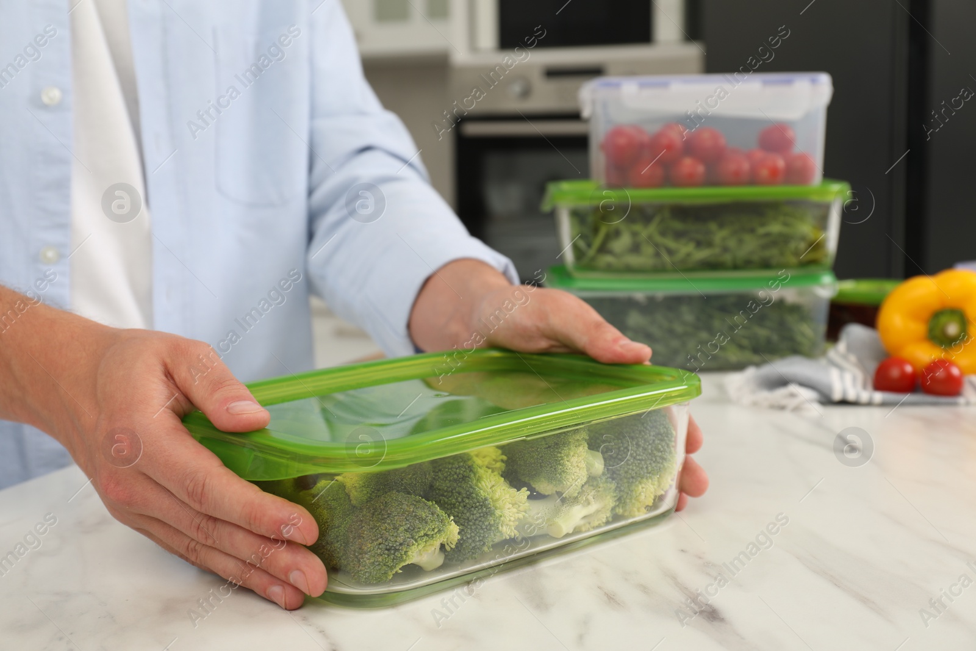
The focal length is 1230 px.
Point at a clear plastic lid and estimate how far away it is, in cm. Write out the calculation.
Pixel: (717, 89)
Edges: (579, 94), (832, 94)
Size in pixels = 832 - 579 = 253 px
Physical size ~ 17.5 cm
Distance from the camera = focal length * physical size / size in pixels = 1230 * 17.5 / 253 = 85.1 cm
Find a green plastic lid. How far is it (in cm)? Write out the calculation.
Pixel: (429, 407)
Edges: (199, 438), (695, 376)
Size in pixels = sqrt((695 - 199)**2 + (438 - 376)**2) = 500 px
Physical size ~ 22.0 cm
Distance from the camera = focal length * physical size / size in pixels = 1230 * 22.0 / 500 = 54.1 cm
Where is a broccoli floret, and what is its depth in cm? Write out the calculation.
Pixel: (395, 537)
Edges: (343, 554), (452, 520)
Size in pixels = sqrt((452 - 343)**2 + (554 - 520)**2) = 114 px
Physical size ~ 4.6 cm
Distance from the camera = focal length * physical size / size in pixels = 1230 * 4.6 / 114 = 49.6 cm
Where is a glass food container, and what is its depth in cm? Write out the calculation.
Pixel: (462, 463)
Edges: (227, 467), (684, 443)
Size in pixels = sqrt((684 - 227)**2 + (467 - 443)**2) = 458 px
Physical size ~ 19.1 cm
Distance from the camera = focal length * physical size / size in pixels = 1230 * 19.1 / 458 = 51.3 cm
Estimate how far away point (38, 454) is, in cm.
73.8
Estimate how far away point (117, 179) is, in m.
0.747
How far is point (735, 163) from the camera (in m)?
0.840
